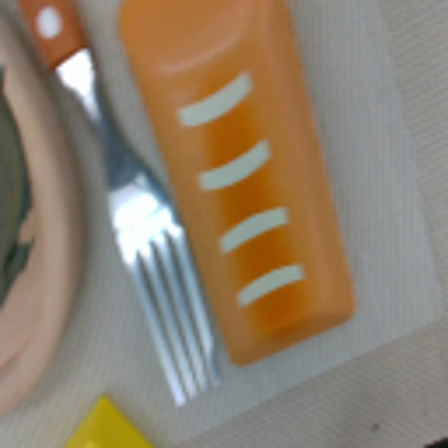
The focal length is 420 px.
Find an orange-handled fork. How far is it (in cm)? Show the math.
Position in the image: (152, 239)
Edges: (108, 200), (157, 181)
Apparent size = √((157 − 108)² + (200 − 181)²) = 53 px
True size ≈ 1.8 cm
Depth = focal length × true size / apparent size = 420 × 1.8 / 53 = 14.3 cm
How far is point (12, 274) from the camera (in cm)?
15.5
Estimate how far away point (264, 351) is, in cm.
14.4
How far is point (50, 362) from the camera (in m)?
0.16
